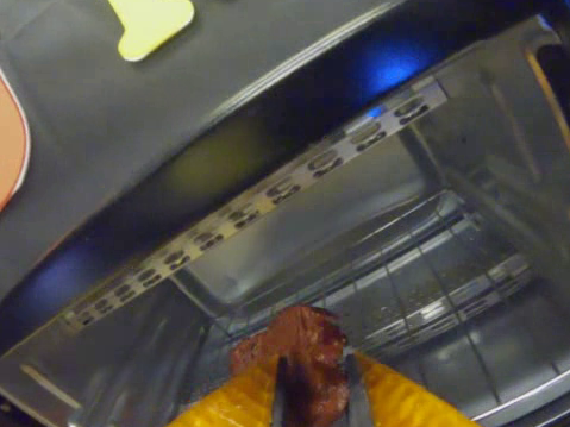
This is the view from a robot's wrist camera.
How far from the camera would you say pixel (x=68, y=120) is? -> 45.0 centimeters
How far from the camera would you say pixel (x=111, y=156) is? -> 46.2 centimeters
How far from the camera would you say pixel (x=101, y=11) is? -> 40.5 centimeters
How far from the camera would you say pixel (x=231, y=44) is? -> 41.4 centimeters
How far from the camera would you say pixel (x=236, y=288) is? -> 32.3 centimeters
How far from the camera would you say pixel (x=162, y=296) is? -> 28.4 centimeters
